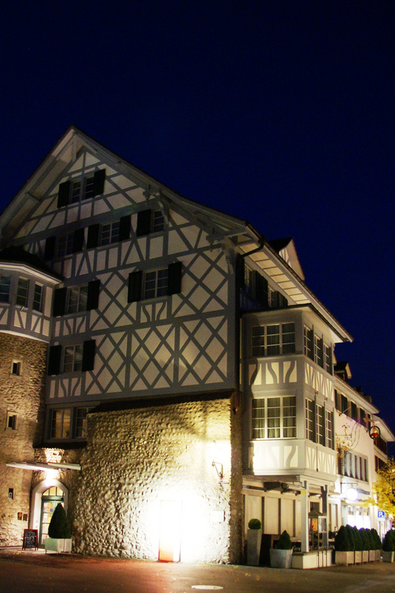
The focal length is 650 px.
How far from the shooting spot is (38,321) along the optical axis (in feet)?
89.1

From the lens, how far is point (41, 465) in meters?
24.2

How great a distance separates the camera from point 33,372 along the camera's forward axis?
26662mm

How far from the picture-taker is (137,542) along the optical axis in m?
22.6

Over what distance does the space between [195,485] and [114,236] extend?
1085cm

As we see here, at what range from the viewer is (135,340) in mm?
25051

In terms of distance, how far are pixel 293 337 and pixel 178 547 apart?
8150mm

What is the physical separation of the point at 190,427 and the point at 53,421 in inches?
287

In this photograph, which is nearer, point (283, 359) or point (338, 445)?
point (283, 359)

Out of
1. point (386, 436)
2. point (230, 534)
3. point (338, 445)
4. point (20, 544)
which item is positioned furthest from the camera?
point (386, 436)

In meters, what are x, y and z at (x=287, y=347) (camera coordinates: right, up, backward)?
(3.15, -1.79, -22.95)

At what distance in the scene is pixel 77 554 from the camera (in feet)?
76.0

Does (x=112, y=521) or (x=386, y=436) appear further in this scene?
(x=386, y=436)

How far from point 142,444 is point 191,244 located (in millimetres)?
7618

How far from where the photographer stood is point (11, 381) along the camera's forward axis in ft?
84.5

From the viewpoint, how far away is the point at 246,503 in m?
23.2

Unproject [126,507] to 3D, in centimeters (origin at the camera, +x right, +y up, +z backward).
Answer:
(-257, -761, -2319)

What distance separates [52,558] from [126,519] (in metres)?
3.25

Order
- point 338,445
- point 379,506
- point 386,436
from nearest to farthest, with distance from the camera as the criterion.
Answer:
point 338,445 < point 379,506 < point 386,436

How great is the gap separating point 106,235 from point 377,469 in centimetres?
2498

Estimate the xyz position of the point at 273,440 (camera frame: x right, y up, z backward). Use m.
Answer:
(2.58, -4.90, -22.19)

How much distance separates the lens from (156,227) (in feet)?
84.9

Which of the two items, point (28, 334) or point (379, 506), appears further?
point (379, 506)
